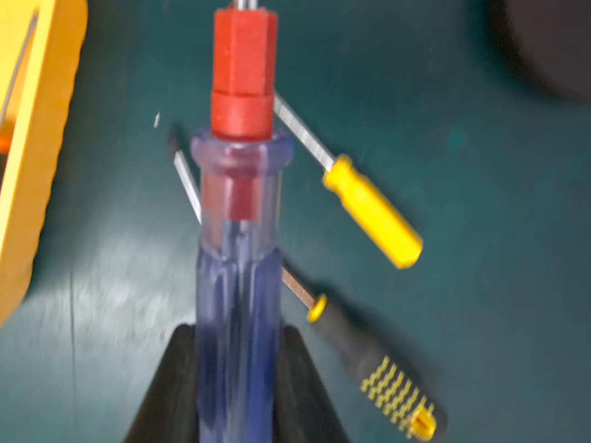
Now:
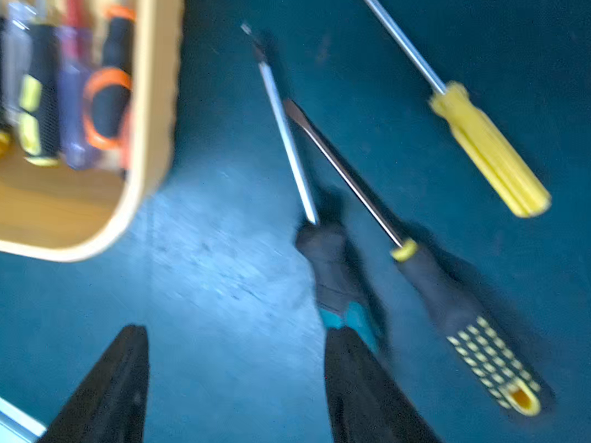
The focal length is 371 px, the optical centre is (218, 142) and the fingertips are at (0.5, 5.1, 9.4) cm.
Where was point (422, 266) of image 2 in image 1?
[333, 320]
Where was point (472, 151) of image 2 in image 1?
[360, 214]
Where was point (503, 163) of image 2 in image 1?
[384, 223]
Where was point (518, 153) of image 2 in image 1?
[397, 210]
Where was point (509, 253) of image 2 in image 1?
[399, 293]
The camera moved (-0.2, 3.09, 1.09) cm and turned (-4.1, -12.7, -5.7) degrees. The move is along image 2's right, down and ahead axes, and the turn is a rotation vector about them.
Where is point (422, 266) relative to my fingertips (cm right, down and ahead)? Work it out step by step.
Match in image 1: (333, 320)
Lens distortion: small
Without the rotation = (333, 320) rotated by (4.1, 12.7, 5.7) degrees = (406, 318)
Disparity in y = 318 - 266 = 52 px
Pixels from centre = 318 - 142 = 176 px
Depth = (focal length * move down - pixels from centre * move ahead) / disparity = (371 * 3.09 - 176 * 1.09) / 52 = (1146.39 - 191.84) / 52 = 954.55 / 52 = 18.4 cm
Right of the camera: about 10.1 cm
Down from the camera: about 5.8 cm
From the fingertips = (right, down, depth) - fingertips = (10.1, 5.8, 18.4) - (0.5, 5.1, 9.4) = (9.6, 0.7, 9.0) cm
Between the fingers? no
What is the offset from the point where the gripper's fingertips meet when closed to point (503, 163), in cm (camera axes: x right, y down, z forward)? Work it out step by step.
Match in image 1: (384, 223)
Lens distortion: small, but non-square pixels can throw off triangulation
Depth: about 18.3 cm
Right of the camera = (x - centre x) * depth / focal length = (503 - 218) * 18.3 / 371 = 14.1 cm
Down from the camera = (y - centre y) * depth / focal length = (163 - 142) * 18.3 / 371 = 1.0 cm
From the fingertips = (right, down, depth) - fingertips = (14.1, 1.0, 18.3) - (0.5, 5.1, 9.4) = (13.6, -4.1, 8.9) cm
Between the fingers? no
